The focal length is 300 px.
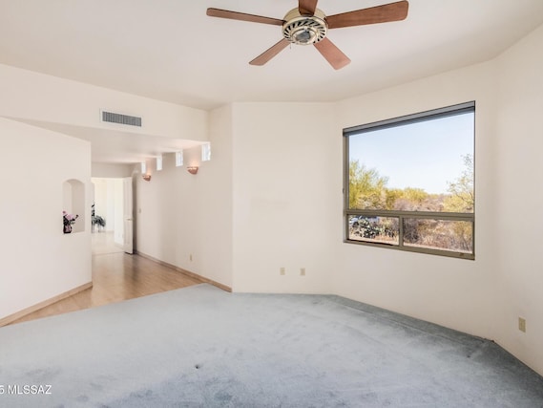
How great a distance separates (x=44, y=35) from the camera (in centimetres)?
262

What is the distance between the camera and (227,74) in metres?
3.45

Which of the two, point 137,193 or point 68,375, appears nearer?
point 68,375

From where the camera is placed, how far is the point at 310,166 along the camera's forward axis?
4.45 m

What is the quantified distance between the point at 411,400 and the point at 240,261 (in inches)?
115

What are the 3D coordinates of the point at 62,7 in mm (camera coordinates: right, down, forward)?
(-1538, -1447, 2223)

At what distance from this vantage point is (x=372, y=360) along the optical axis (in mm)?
2624

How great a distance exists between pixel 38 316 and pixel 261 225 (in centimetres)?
301

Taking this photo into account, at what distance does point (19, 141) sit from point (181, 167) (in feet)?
8.44

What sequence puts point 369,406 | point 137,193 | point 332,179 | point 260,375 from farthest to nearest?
point 137,193
point 332,179
point 260,375
point 369,406

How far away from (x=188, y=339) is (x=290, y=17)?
2.95m

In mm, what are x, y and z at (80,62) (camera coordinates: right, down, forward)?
(-1977, -1463, 3127)

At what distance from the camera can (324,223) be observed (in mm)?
4397

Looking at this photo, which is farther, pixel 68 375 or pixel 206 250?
pixel 206 250

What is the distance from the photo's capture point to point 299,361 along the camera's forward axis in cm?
261

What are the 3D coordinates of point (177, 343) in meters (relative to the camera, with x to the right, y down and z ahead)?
(-0.92, 1.37, 2.95)

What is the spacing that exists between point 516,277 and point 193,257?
468cm

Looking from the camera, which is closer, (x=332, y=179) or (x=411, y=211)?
(x=411, y=211)

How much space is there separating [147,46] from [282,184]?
2469 millimetres

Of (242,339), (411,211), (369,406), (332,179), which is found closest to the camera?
(369,406)

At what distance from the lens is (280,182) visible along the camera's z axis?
4.52 metres

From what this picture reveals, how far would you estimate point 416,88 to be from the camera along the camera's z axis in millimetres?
3526

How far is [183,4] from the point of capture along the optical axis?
2.19 meters
